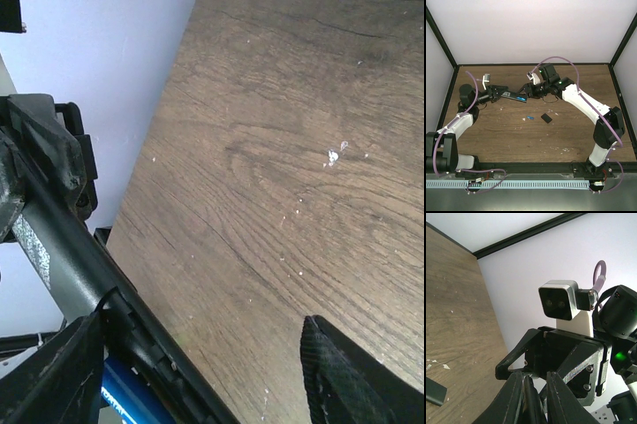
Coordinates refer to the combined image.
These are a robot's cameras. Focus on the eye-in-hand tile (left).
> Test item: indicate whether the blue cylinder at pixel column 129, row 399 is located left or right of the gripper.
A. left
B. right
A
